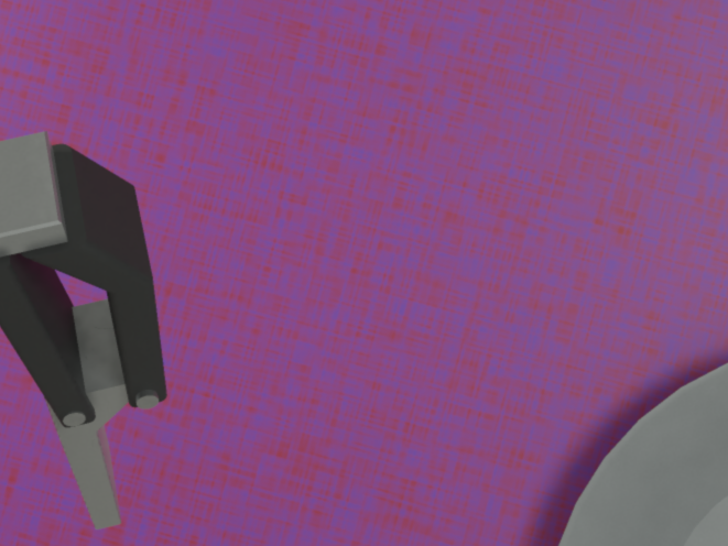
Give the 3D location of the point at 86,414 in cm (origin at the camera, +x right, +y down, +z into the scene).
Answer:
(-5.6, 2.8, 32.1)

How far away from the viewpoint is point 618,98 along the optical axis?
66.6 centimetres

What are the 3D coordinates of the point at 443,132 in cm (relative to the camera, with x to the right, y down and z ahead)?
(3.3, -5.8, 66.6)

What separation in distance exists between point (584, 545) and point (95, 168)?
392 millimetres

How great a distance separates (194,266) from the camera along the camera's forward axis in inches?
26.23

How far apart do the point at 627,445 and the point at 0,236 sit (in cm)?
40.8

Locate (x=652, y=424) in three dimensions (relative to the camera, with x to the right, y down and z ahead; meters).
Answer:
(0.116, 0.061, 0.644)

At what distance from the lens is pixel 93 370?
1.064ft

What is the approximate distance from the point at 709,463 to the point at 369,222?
0.562 feet

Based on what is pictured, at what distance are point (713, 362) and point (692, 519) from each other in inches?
2.56

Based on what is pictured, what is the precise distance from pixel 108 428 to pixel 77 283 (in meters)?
0.06

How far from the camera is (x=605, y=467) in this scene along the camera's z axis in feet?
2.11

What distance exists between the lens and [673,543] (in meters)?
0.66

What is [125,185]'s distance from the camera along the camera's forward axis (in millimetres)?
310

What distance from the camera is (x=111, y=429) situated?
0.67m

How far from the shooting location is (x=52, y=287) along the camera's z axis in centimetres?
31.8

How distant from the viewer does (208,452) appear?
667mm
